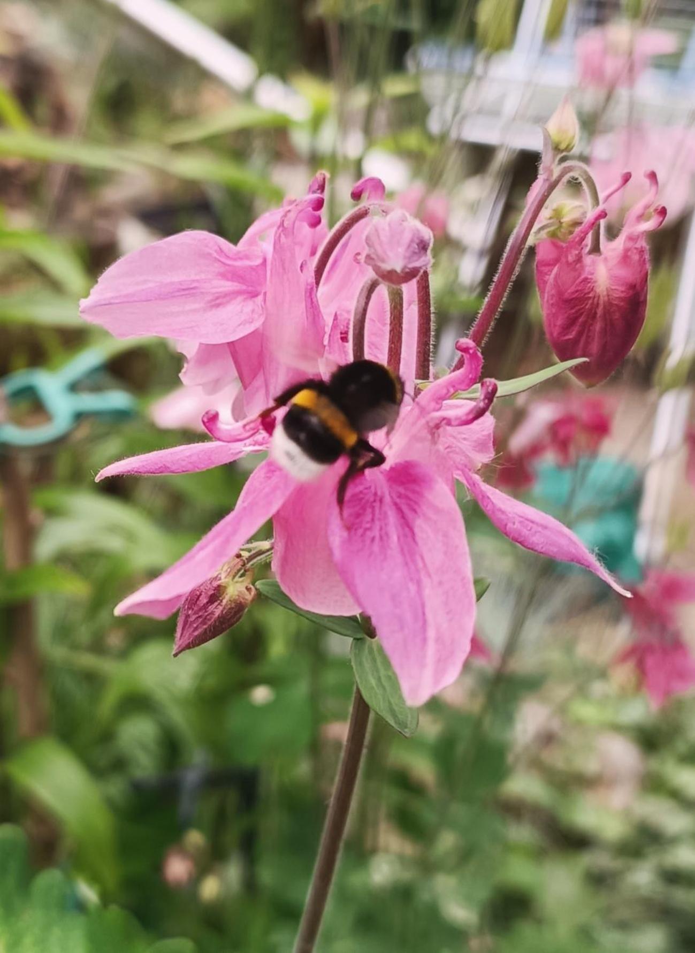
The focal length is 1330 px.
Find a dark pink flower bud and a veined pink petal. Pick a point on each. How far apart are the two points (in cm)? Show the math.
Dark pink flower bud: at (597, 290), depth ≈ 17.0 cm
Veined pink petal: at (409, 572), depth ≈ 15.0 cm
Gap in the image plane ≈ 4.3 cm
Depth gap = 17.0 - 15.0 = 2.0 cm
Straight-line distance = √(gap in the image plane² + depth gap²) = √(4.3² + 2.0²) = 4.7 cm
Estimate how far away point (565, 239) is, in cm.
17.2
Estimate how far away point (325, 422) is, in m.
0.156
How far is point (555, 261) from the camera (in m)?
0.175
